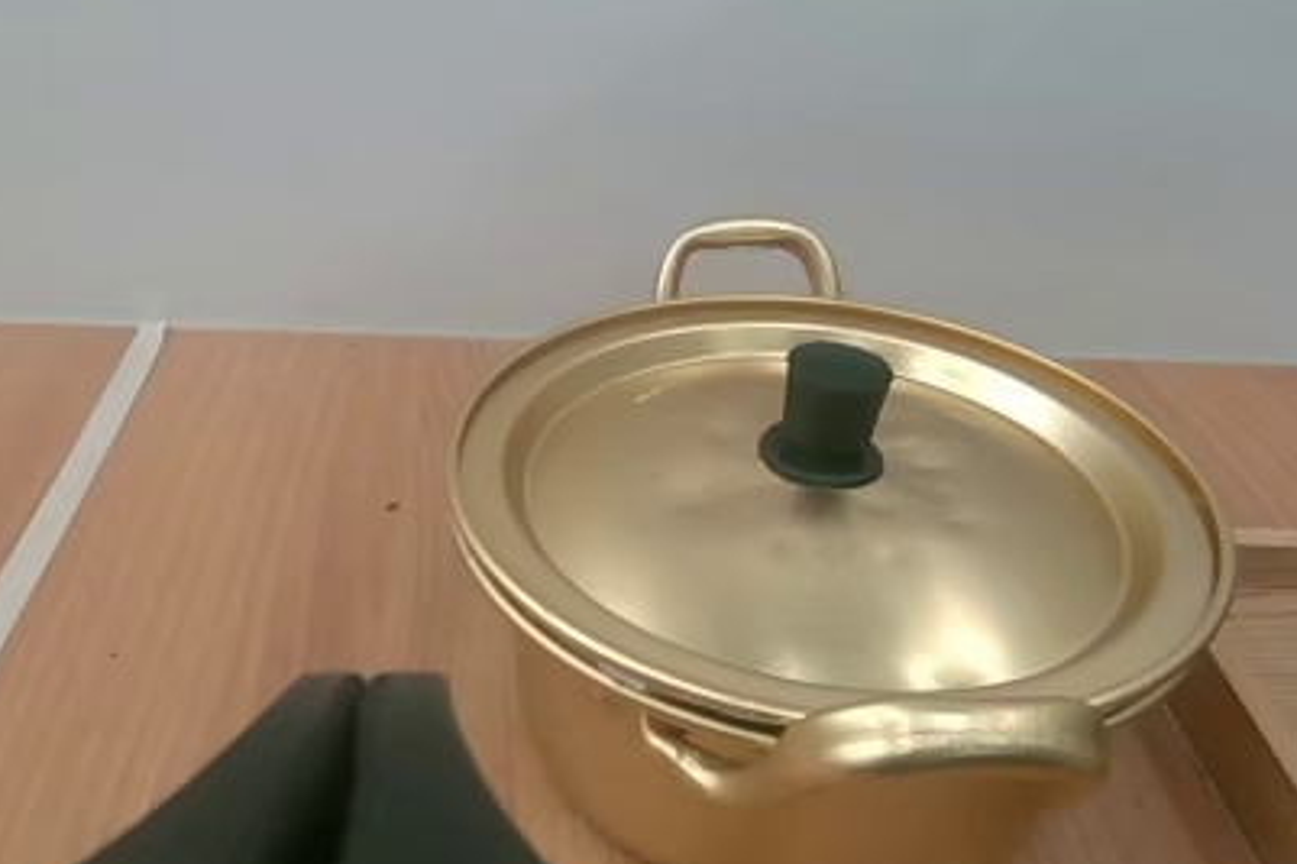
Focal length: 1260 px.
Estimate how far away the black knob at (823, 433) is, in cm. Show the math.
Physical size ≈ 3.0 cm
Opposite edges: (818, 483), (833, 345)
Apparent size = √((833 - 818)² + (483 - 345)²) = 139 px
Depth = focal length × physical size / apparent size = 1260 × 3.0 / 139 = 27.2 cm
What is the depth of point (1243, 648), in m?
0.34
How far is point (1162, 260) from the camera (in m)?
0.47
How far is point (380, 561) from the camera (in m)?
0.37
